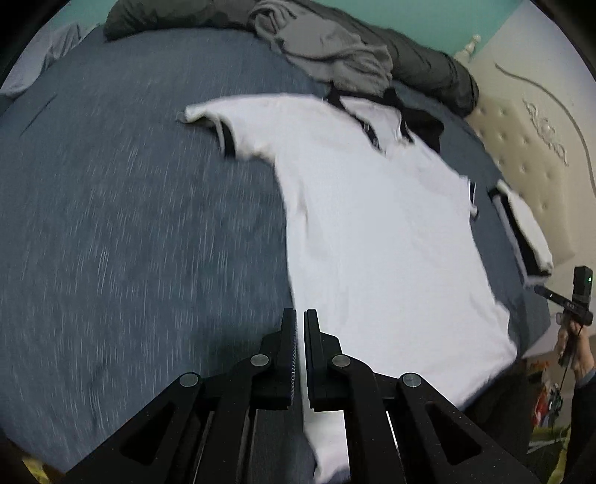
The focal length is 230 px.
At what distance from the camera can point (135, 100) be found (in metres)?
0.26

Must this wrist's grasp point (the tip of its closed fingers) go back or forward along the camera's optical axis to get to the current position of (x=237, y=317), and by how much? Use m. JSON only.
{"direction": "forward", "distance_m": 0.079}

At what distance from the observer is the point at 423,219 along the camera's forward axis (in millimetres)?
366

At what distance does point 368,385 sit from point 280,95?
451 mm

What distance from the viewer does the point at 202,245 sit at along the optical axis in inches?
8.83

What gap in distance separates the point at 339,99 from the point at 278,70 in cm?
17.5

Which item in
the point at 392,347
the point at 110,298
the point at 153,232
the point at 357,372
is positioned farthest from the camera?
the point at 392,347

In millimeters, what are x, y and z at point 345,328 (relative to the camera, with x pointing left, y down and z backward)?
(-52, 80, -237)

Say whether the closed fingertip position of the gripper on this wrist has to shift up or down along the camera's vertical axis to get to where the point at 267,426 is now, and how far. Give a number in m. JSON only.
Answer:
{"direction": "down", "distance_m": 0.125}

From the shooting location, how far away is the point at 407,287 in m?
0.29

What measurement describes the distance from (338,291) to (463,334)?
0.26 metres

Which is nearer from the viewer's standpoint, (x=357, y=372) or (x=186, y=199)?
(x=357, y=372)

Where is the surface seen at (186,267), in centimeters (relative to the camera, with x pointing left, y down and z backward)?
(11.0, 1.2, -20.9)

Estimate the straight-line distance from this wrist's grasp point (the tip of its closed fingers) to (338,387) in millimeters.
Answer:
65

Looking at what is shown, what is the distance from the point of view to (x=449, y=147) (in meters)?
0.61

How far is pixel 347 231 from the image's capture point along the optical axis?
0.966ft

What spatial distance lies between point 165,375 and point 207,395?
0.15 m

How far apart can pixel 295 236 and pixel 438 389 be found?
0.973 feet

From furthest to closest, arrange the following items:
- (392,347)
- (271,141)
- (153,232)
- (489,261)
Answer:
(489,261) → (271,141) → (392,347) → (153,232)

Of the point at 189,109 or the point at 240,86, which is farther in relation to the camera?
the point at 240,86

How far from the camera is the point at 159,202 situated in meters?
0.22

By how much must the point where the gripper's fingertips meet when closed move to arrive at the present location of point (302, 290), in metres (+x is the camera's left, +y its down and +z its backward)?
(-0.006, 0.002, -0.109)

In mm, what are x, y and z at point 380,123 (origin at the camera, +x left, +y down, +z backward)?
(-195, -307, -448)

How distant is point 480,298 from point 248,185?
469 millimetres

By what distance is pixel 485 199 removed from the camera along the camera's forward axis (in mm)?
543

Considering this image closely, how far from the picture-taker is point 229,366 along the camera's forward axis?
186mm

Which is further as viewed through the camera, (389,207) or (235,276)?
(389,207)
